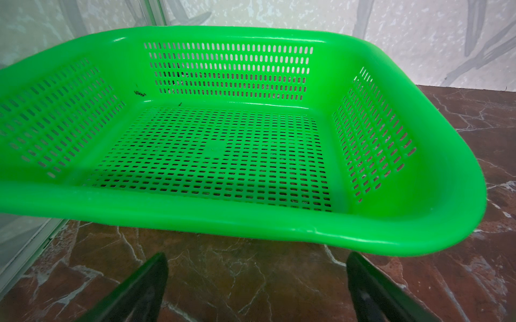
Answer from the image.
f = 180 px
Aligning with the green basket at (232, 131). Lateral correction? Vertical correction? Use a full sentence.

The in-plane displacement between the gripper axis and the green basket amounts to 0.03 meters to the left and 0.01 meters up.

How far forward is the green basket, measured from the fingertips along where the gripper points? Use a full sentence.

The approach-axis offset between the TCP and the green basket is 0.19 meters.

